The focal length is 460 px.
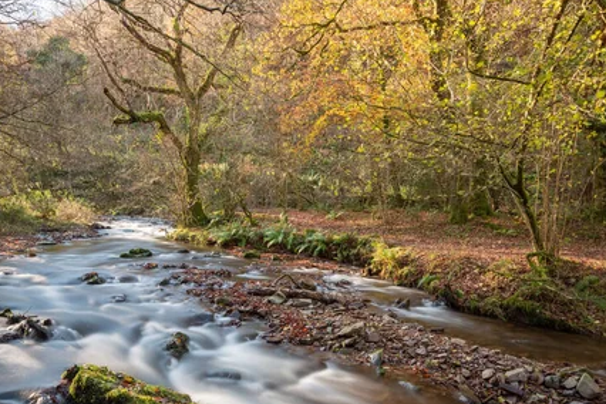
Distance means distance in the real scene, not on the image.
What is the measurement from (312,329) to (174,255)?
7.07 meters

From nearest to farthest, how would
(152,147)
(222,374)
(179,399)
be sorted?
(179,399) < (222,374) < (152,147)

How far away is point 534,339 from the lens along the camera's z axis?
6634mm

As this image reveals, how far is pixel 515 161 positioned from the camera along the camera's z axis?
8.03 meters

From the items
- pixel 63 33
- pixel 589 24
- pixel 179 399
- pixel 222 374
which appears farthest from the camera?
pixel 63 33

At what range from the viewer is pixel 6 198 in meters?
18.4

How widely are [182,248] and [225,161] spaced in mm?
4372

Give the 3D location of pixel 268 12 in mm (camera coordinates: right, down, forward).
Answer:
(-548, -2948, 7324)

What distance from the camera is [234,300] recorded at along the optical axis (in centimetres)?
774

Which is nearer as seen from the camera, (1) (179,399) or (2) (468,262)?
(1) (179,399)

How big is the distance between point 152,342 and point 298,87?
13.5 metres

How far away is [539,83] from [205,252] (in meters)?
9.91

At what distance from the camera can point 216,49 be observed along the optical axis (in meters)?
15.5

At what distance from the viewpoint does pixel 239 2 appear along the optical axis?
5.84 meters

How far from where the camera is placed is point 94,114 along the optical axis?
28.5 m

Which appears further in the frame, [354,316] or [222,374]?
[354,316]

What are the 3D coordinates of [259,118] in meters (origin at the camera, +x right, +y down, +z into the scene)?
(-1.71, -3.24, 18.16)

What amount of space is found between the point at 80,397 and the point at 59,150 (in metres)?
13.1

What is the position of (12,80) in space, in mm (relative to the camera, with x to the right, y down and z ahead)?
(-6696, -2778, 10609)

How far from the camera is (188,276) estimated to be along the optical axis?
31.3ft

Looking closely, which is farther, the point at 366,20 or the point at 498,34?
the point at 366,20

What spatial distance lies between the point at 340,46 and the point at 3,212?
545 inches

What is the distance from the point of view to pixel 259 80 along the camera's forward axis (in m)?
17.8
